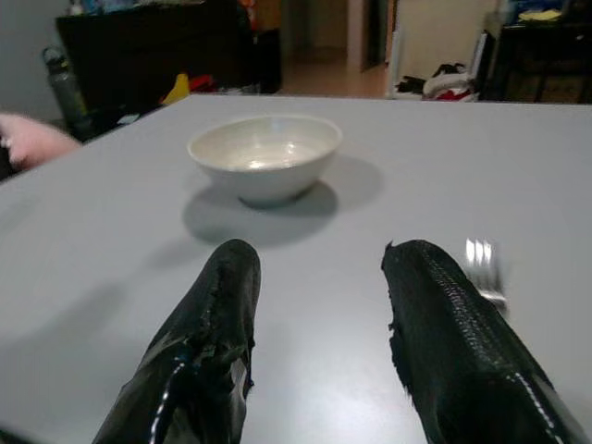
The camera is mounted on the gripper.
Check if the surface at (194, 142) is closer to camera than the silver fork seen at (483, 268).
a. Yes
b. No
b
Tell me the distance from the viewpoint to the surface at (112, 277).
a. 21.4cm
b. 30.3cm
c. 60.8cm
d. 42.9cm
b
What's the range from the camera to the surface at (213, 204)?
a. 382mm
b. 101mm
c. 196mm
a
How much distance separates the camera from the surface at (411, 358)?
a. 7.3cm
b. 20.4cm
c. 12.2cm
a
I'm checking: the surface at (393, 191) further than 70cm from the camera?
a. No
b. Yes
a
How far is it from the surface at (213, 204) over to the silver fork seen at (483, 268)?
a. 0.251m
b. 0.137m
a
